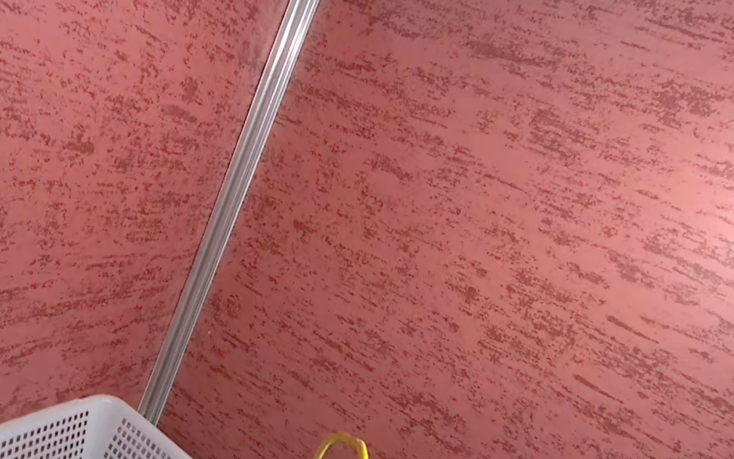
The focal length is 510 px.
Question: So how far away from us is the spot at pixel <238, 240> in this picture?
Answer: 88.8 cm.

Question: The spot at pixel <216, 263> is how far from the camera?
Answer: 88.8 cm.

Question: how far away is the spot at pixel <639, 373> from the camera in this shot
Answer: 75.0 cm.

Question: Estimate, in the real 3D scene, the distance from the spot at pixel <639, 373> to the spot at pixel <245, 159>.
Answer: 64.9 cm.

Question: Under 100 cm from the camera, the spot at pixel <20, 326>?
Answer: Yep.

Question: Is the spot at pixel <731, 130> or is the spot at pixel <245, 159> the farther one from the camera?
Answer: The spot at pixel <245, 159>.

Question: Tell me the distance from the camera to the spot at pixel <79, 456>.
Answer: 68.3 cm.

Question: Distance from the spot at pixel <216, 263> to the spot at pixel <238, 240>?
Answer: 5.7 cm.

